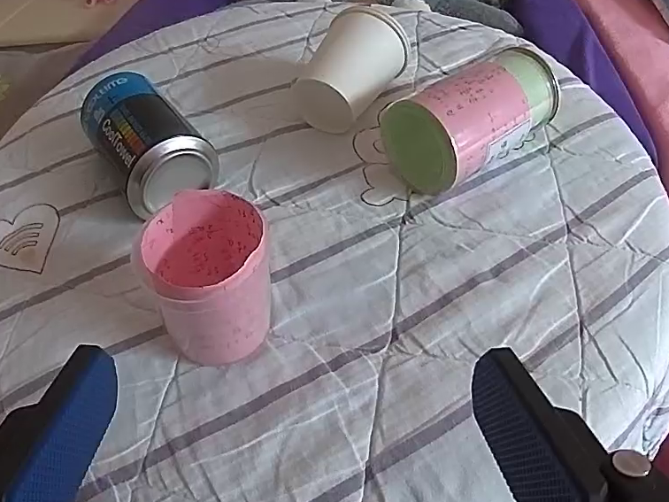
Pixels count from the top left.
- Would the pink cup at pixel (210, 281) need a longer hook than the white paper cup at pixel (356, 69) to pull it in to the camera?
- no
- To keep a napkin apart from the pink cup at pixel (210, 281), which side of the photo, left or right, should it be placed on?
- right
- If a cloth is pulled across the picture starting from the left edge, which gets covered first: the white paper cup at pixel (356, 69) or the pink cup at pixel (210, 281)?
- the pink cup
